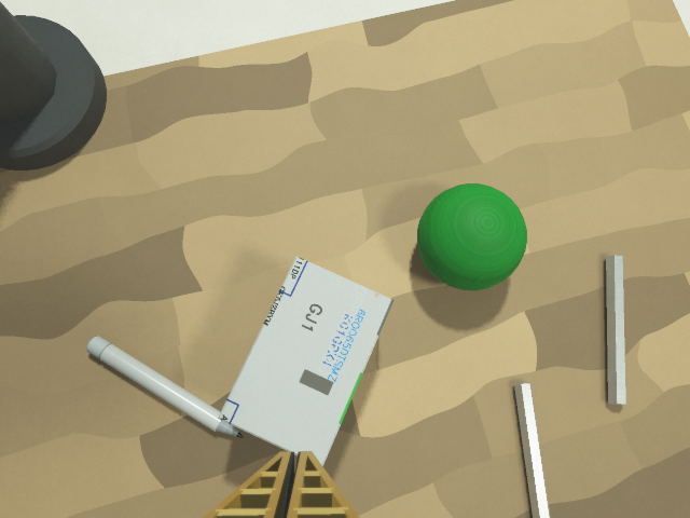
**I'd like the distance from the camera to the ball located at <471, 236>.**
24.2 cm, roughly.

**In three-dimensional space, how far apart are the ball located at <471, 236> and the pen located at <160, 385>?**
Just about 17.6 cm.

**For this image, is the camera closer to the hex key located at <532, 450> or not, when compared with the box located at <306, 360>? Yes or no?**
No.

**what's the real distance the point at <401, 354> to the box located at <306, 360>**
approx 7.8 cm

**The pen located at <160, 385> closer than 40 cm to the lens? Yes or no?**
Yes.

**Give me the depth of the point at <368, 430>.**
Around 27.4 cm.

